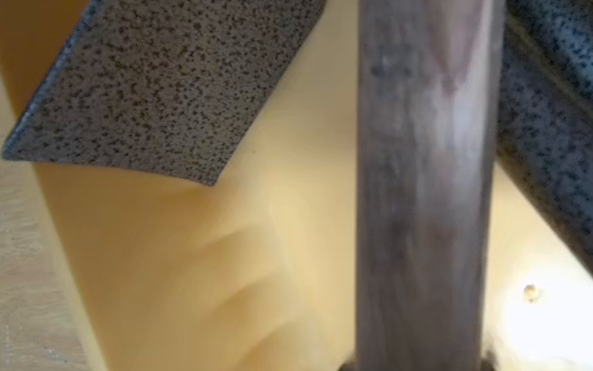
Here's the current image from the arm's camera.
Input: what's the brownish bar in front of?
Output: the yellow-orange surface
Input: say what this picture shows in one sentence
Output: it's a close-up of speckled grey pieces and a dark brownish-grey bar in front of a yellow-orange surface.
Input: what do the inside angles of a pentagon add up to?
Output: they add up to 540 degrees.
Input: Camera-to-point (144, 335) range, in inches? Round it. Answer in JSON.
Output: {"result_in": 6}
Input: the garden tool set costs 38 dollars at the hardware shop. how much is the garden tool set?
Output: the garden tool set costs 38 dollars.
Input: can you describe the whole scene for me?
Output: a smooth yellow-orange surface with some soft ridges fills most of the view, with pale wood-look material along the left edge. a speckled grey piece with a pointed corner is at the upper left, and a darker speckled piece is at the right. a worn brownish-grey bar runs up and down between them, and there's a bright glare at the lower right.
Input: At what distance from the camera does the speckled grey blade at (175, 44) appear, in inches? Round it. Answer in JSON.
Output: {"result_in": 5}
